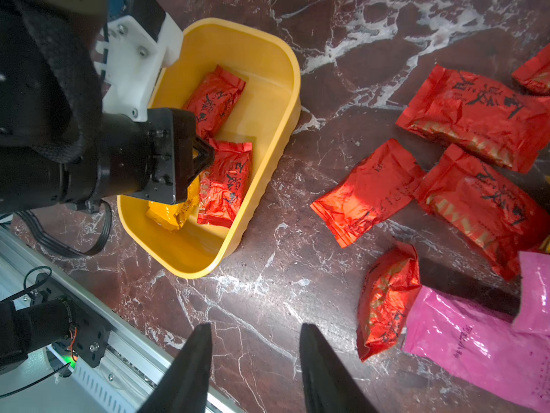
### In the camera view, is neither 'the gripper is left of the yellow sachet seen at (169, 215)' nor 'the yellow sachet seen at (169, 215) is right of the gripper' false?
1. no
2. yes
1

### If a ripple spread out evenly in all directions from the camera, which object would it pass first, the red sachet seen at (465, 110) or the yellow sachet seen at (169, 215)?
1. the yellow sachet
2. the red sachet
2

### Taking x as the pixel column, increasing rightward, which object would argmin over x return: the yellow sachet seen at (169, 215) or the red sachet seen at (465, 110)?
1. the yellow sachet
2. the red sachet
1

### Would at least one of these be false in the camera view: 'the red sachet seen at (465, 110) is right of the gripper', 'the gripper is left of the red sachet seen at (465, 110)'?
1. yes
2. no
2

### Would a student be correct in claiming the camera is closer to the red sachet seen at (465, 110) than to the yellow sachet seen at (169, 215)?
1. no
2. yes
2

